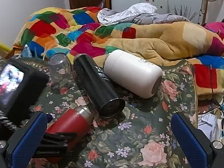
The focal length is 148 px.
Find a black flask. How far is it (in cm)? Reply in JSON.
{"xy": [99, 86], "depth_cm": 32.0}
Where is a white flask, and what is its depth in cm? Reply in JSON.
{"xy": [133, 73], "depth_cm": 32.7}
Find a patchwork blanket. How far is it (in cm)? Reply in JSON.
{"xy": [112, 36], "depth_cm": 84.4}
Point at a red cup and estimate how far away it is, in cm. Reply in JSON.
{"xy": [69, 124], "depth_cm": 25.3}
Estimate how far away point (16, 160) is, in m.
0.064
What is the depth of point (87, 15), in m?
1.093
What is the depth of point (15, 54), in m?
0.829
